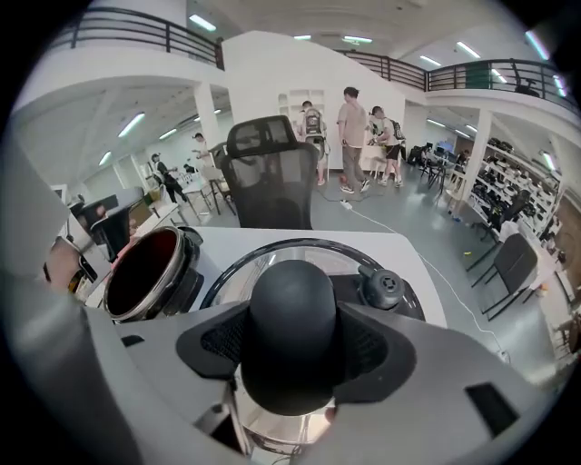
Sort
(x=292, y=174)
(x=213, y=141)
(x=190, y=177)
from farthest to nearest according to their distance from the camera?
(x=190, y=177)
(x=213, y=141)
(x=292, y=174)

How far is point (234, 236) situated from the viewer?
1.635 ft

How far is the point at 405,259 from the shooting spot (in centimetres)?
34.8

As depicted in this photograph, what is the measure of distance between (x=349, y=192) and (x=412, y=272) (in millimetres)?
2330

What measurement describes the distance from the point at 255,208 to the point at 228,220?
59.41 inches

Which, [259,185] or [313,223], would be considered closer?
[259,185]

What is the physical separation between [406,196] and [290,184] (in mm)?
2780

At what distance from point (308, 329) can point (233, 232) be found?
516mm

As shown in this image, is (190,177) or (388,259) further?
(190,177)

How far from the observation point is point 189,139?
4249mm

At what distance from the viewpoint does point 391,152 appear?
7.134 feet

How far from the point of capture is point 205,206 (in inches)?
101.31

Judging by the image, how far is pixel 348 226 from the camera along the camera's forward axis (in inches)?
67.30

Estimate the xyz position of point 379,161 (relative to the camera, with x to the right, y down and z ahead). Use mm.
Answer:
(1957, -1706, 2690)

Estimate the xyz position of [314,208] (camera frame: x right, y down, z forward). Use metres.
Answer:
(0.303, -0.400, 2.089)

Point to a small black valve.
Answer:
[383, 288]

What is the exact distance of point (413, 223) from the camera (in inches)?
65.49

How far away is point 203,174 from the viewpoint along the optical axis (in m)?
1.740
